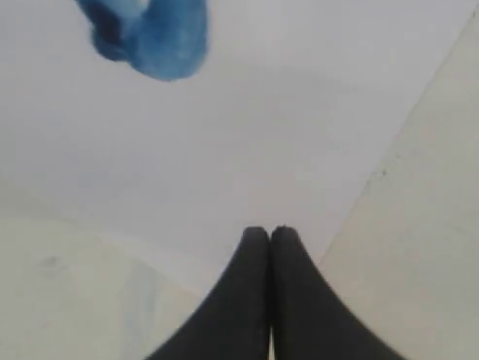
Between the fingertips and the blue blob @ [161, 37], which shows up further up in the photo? The blue blob @ [161, 37] is further up in the photo.
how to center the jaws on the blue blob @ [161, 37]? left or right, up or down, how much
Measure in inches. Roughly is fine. The in-plane displacement between the gripper axis and the blue blob @ [161, 37] amounts to 1 inch left and 2 inches up.
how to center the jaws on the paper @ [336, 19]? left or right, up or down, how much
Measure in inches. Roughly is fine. The in-plane displacement between the gripper axis and the paper @ [336, 19] amounts to 1 inch right and 2 inches up.
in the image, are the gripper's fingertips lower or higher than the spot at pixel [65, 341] In the image, the gripper's fingertips appear higher than the spot at pixel [65, 341].
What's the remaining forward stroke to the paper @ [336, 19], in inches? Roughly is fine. The paper @ [336, 19] lies ahead of the gripper tips, along the gripper axis, by 3 inches.
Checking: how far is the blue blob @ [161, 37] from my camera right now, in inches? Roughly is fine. The depth at the blue blob @ [161, 37] is 7 inches.
